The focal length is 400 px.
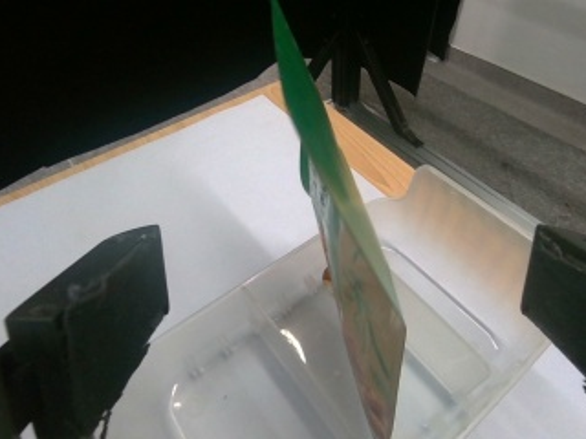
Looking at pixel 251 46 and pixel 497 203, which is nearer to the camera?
pixel 497 203

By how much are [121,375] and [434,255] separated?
0.264m

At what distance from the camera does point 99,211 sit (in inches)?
15.12

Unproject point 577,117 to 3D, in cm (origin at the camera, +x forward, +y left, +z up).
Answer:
(137.6, -102.4, 36.6)

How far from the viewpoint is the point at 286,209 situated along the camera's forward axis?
37.2 centimetres

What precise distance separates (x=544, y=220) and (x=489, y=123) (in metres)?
0.459

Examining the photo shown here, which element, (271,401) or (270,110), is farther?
(270,110)

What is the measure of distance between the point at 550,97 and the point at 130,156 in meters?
1.554

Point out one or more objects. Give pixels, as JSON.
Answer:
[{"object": "flat packet", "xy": [354, 266]}, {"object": "clear plastic tray", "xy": [462, 275]}]

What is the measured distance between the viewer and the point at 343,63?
1.448m

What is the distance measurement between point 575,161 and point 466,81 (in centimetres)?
55.3

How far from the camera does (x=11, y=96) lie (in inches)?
40.14

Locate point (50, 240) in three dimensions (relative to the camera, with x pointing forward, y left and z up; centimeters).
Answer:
(36.5, 21.7, -1.9)

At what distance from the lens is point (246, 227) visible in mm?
361

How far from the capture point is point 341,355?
277 mm

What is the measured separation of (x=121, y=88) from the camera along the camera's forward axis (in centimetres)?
117.9

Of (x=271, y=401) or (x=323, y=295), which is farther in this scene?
(x=323, y=295)

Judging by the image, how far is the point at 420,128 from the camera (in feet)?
4.725
